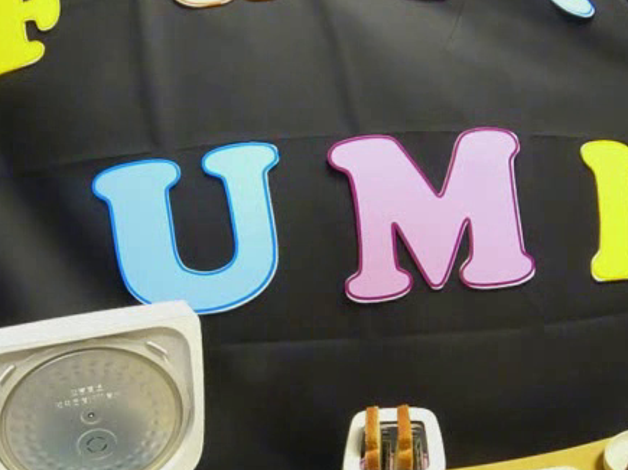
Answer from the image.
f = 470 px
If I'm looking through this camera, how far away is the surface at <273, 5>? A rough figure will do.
81 cm
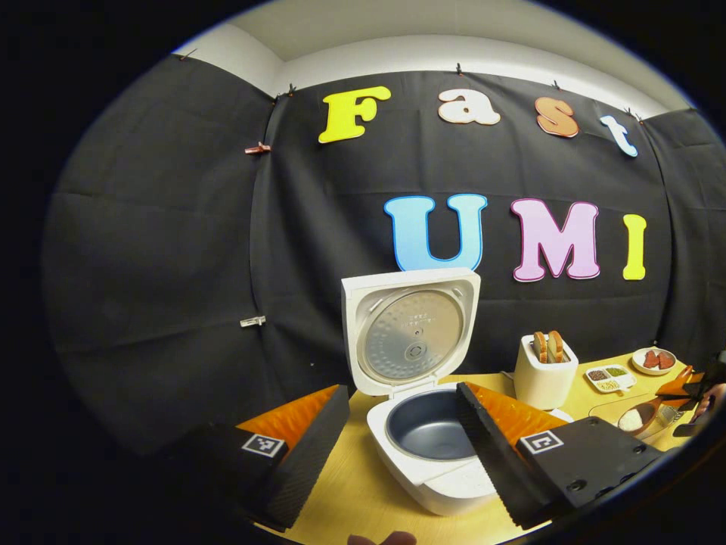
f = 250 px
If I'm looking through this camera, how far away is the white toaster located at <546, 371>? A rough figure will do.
37 cm
